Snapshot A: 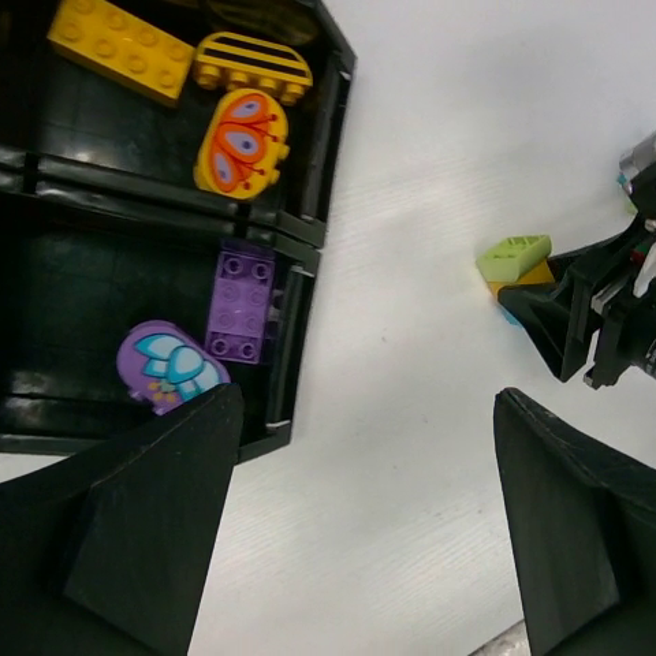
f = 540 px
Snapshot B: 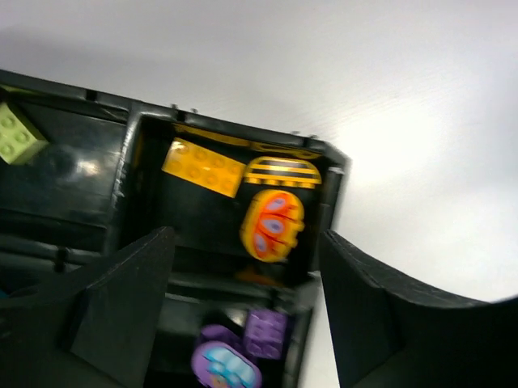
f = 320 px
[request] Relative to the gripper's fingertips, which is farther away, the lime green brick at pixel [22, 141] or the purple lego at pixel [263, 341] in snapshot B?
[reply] the lime green brick
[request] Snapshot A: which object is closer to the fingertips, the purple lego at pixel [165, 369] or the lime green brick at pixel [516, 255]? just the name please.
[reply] the purple lego
